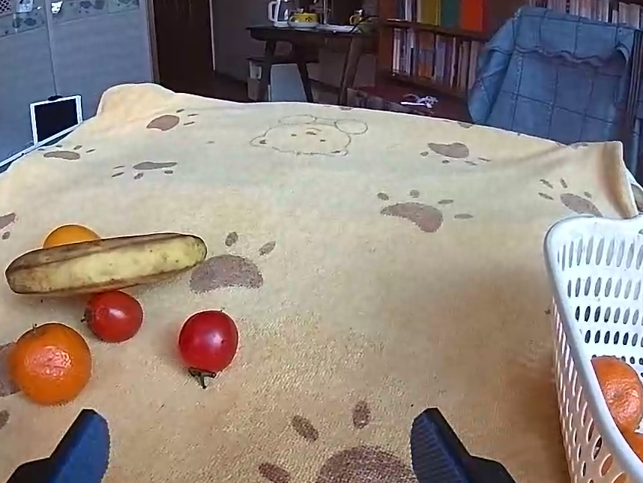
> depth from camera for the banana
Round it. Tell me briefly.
Around 22 cm.
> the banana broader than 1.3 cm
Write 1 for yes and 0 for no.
1
